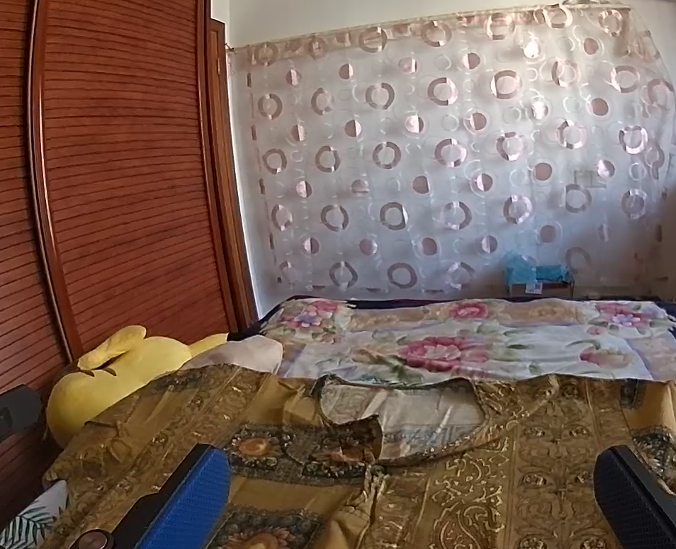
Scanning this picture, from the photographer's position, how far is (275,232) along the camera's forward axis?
7.956 ft

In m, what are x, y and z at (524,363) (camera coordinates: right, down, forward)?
(0.474, 0.223, 1.045)

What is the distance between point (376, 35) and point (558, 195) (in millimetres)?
1198

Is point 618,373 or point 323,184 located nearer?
point 618,373

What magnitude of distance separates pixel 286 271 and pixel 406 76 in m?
1.214

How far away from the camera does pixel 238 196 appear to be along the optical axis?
243.1 cm

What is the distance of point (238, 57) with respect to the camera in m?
2.246

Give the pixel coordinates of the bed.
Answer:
[484, 345]

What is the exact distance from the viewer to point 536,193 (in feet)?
6.292

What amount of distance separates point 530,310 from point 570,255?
2.450 feet

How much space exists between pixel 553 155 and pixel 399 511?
6.423ft

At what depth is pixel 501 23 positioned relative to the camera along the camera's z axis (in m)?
1.766

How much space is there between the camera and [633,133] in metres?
1.650

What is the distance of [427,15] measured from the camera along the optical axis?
6.175ft

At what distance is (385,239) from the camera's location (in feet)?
7.284

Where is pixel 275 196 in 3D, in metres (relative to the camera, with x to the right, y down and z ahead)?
(-0.343, -0.424, 2.372)

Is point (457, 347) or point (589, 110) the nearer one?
point (457, 347)

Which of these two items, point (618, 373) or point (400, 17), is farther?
point (400, 17)
